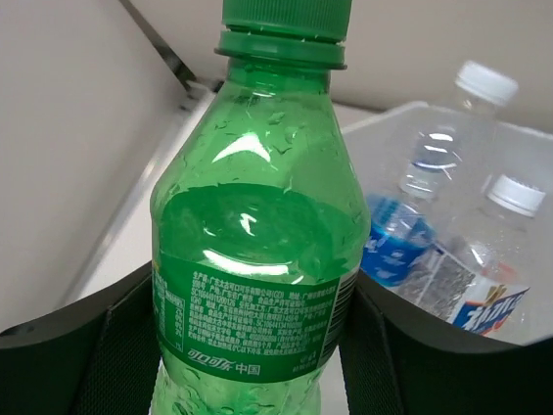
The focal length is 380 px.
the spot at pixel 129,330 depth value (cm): 10.0
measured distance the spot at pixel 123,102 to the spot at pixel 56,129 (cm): 13.9
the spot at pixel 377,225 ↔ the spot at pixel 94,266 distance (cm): 63.0
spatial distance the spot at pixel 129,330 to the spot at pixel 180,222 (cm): 3.6
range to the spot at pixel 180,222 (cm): 8.8
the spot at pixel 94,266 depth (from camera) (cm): 72.7
